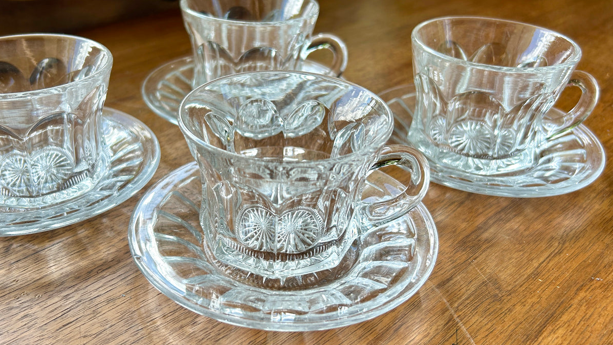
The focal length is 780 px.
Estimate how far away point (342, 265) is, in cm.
34.1
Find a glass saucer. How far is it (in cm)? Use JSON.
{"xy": [263, 306], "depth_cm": 30.7}
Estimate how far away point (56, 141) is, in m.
0.388
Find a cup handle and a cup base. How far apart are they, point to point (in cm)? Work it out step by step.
Cup handle: pixel (407, 194), depth ≈ 33.8 cm
Cup base: pixel (282, 281), depth ≈ 33.2 cm
Gap across the image ≈ 6.5 cm
Depth gap = 33.8 - 33.2 = 0.6 cm
Straight-line distance = √(gap across the image² + depth gap²) = √(6.5² + 0.6²) = 6.5 cm
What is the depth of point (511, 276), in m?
0.349
